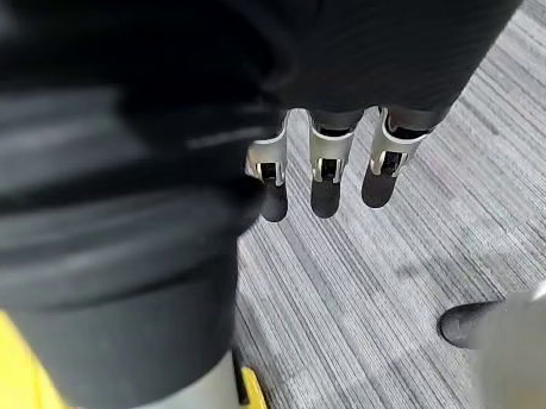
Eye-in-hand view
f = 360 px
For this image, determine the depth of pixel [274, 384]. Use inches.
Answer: About 22.8 inches.
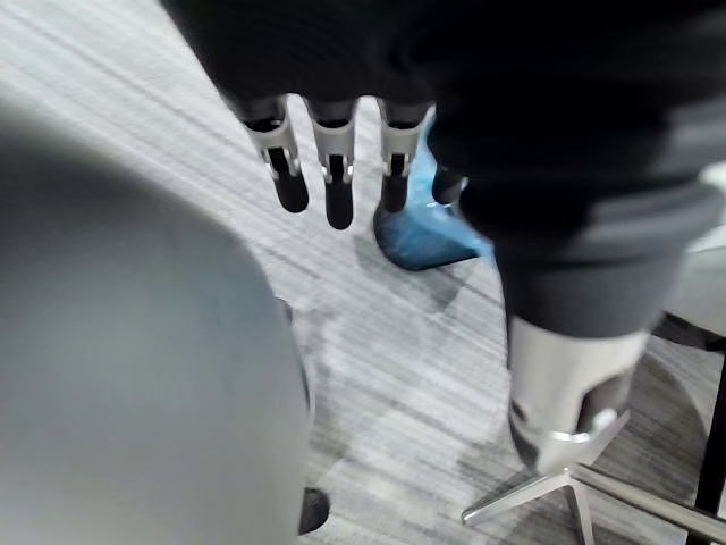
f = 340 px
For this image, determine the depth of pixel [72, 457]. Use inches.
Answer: About 4.5 inches.
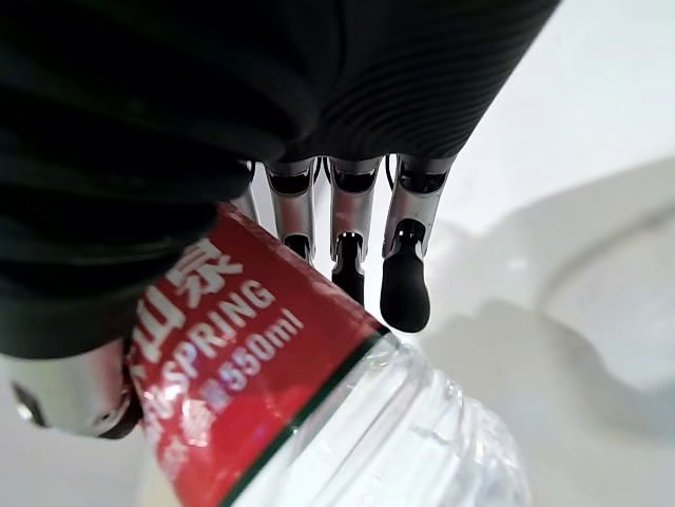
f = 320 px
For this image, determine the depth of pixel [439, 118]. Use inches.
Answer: About 2.6 inches.
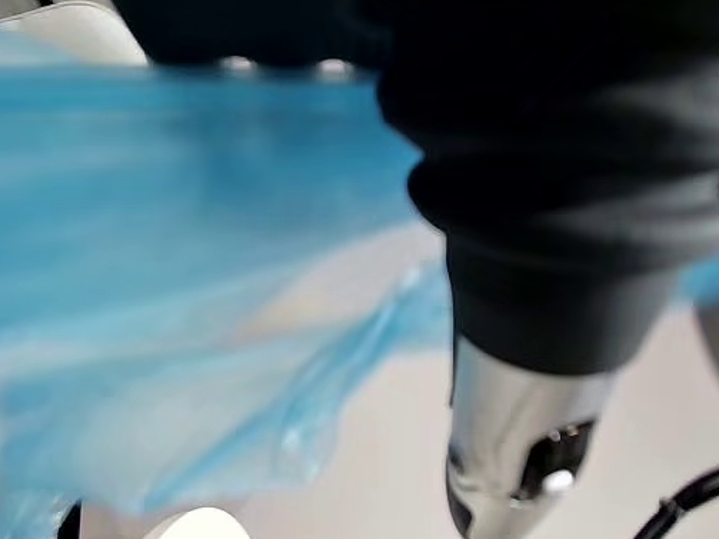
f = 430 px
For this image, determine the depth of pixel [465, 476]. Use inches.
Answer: About 4.9 inches.
